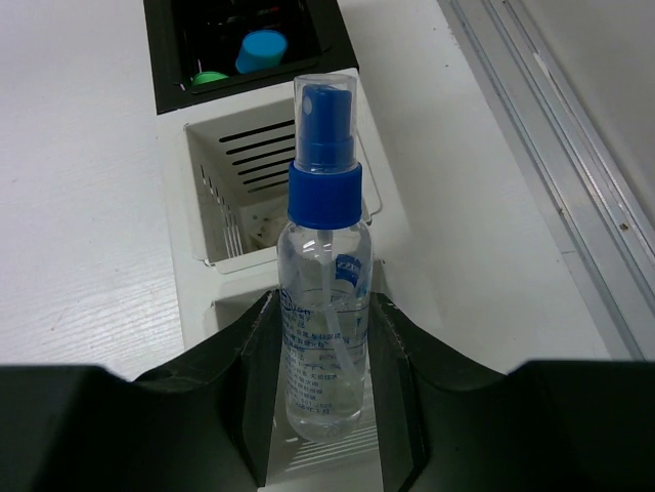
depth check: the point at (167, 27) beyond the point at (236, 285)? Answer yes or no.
Yes
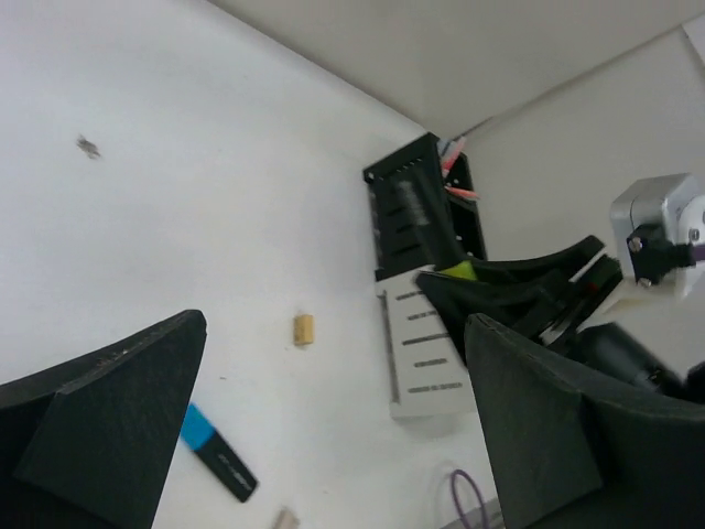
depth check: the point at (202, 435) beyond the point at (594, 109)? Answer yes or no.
No
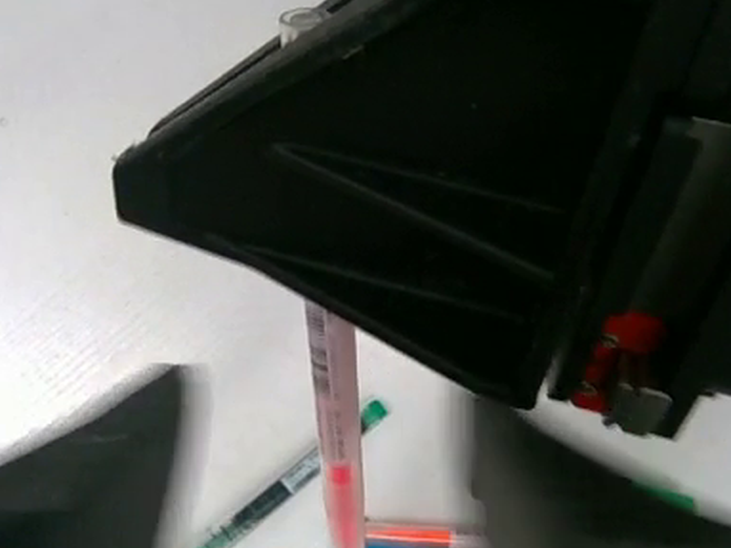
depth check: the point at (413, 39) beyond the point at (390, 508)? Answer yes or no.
No
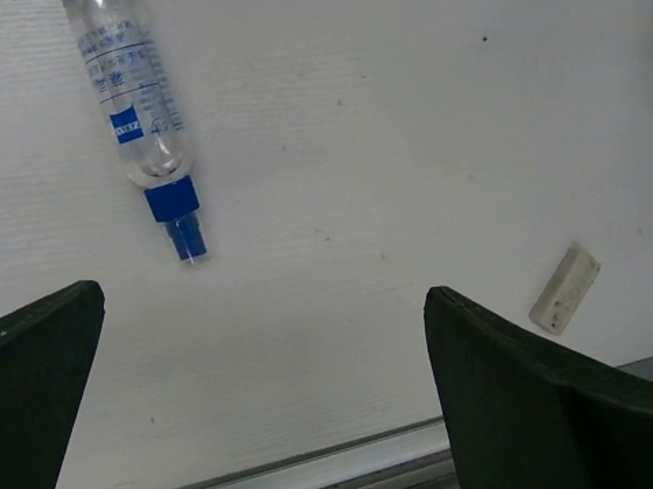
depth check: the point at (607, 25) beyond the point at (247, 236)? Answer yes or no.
Yes
